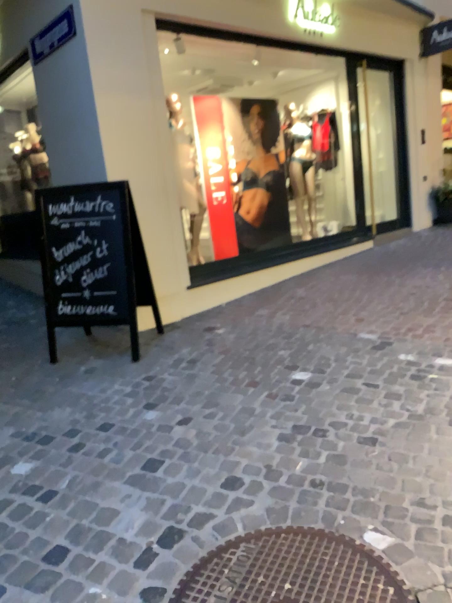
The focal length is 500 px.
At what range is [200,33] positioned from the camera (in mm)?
4402

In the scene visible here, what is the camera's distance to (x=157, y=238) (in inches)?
167

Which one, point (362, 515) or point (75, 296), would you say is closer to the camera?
point (362, 515)

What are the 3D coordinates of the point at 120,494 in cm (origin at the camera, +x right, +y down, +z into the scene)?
(-43, 82, 207)

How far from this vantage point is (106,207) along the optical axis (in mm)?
3471

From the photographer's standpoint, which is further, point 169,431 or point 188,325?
point 188,325

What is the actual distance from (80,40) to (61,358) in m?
2.36

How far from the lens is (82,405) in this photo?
2883 mm

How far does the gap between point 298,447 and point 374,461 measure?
0.33 metres

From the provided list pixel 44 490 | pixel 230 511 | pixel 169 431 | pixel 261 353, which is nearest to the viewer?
pixel 230 511

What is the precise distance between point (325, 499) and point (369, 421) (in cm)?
60

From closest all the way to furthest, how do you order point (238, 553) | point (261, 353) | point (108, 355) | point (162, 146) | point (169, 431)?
point (238, 553) < point (169, 431) < point (261, 353) < point (108, 355) < point (162, 146)

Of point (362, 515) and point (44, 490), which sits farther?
point (44, 490)

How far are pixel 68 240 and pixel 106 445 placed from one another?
65.5 inches

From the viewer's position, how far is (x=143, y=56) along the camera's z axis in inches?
159

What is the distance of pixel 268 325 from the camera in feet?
13.0

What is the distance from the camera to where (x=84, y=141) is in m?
4.04

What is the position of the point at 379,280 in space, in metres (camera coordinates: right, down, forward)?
(1.46, -0.14, 4.79)

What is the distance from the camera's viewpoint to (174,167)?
4.39 m

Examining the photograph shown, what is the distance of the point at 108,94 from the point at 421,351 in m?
2.94

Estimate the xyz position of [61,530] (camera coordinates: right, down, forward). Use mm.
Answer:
(-619, 888, 1905)

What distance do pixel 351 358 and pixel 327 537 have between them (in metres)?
1.55

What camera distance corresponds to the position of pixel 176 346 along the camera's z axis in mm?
3719
